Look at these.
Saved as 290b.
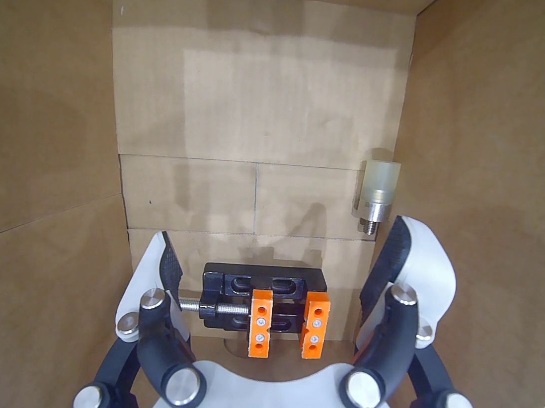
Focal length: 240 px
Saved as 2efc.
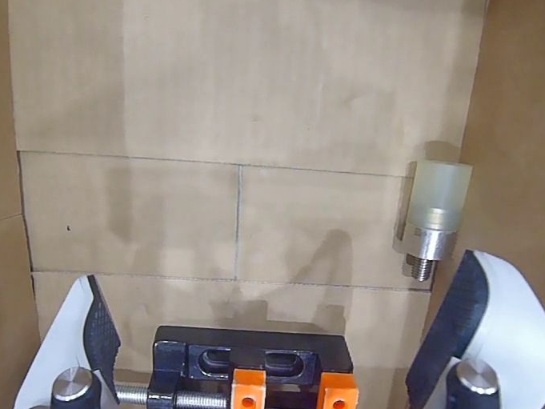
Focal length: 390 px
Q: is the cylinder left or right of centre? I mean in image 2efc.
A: right
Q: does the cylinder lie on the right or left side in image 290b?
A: right
